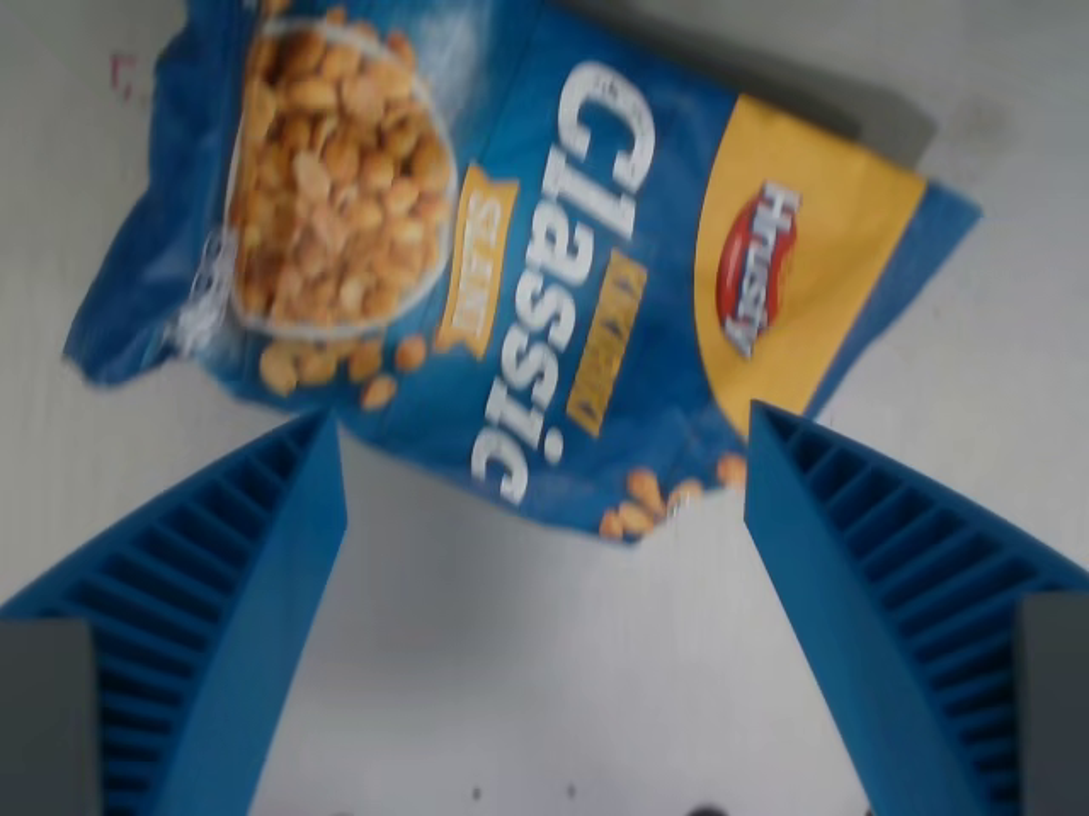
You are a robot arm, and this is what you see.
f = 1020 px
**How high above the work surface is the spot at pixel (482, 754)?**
Approx. 0.0 cm

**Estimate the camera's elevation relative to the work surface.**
Approx. 30.9 cm

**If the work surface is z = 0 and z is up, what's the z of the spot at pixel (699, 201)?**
Approx. 2.2 cm

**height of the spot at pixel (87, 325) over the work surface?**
Approx. 3.6 cm

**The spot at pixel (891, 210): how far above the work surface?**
Approx. 3.3 cm

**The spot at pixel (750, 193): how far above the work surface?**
Approx. 2.5 cm

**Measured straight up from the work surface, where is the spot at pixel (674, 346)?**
Approx. 2.5 cm

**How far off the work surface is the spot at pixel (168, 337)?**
Approx. 3.5 cm

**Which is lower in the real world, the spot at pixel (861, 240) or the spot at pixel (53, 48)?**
The spot at pixel (53, 48)

